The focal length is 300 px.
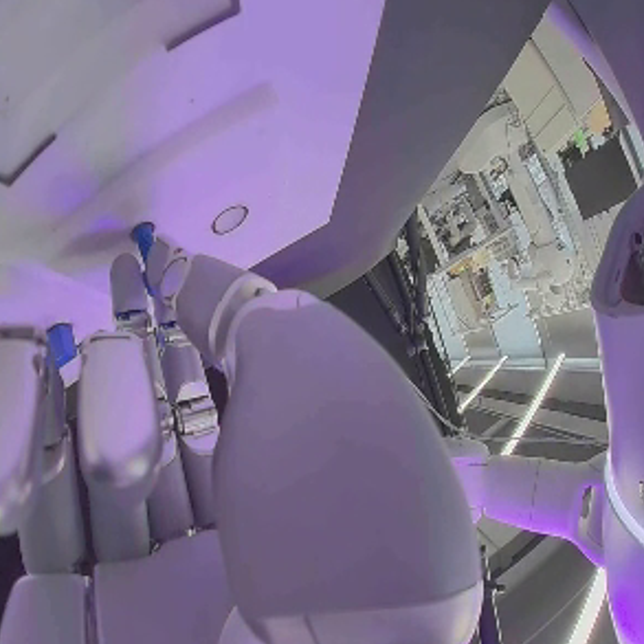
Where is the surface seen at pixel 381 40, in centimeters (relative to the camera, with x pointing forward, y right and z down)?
(11.4, 3.2, -9.9)

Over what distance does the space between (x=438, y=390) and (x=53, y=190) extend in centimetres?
74.2

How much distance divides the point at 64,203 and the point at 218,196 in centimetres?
7.6

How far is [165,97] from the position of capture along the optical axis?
7.5 cm

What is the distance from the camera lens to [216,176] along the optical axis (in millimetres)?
127

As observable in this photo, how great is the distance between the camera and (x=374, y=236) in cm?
44.2

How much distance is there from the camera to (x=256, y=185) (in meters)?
0.155

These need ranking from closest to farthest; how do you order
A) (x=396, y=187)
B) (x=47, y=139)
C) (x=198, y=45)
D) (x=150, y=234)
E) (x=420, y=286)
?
(x=47, y=139)
(x=198, y=45)
(x=150, y=234)
(x=396, y=187)
(x=420, y=286)

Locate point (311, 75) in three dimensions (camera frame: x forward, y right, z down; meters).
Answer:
(0.110, 0.000, -0.081)

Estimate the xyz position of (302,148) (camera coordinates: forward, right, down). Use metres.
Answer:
(0.151, -0.008, -0.074)

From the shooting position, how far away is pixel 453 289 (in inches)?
146.18

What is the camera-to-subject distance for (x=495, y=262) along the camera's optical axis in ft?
11.319

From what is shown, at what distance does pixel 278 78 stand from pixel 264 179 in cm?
5.7

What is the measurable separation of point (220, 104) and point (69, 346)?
0.136 meters

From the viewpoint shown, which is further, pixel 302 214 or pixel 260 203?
pixel 302 214

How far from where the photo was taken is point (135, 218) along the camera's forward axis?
4.37 inches

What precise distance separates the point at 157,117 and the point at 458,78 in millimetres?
193

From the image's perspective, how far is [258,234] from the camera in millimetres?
206

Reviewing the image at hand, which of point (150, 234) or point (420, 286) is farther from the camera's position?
point (420, 286)

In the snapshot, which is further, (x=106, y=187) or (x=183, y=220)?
(x=183, y=220)

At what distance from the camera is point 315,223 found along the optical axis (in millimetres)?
257

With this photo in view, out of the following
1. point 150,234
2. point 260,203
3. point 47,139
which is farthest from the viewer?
point 260,203

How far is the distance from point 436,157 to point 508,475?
15.26 inches
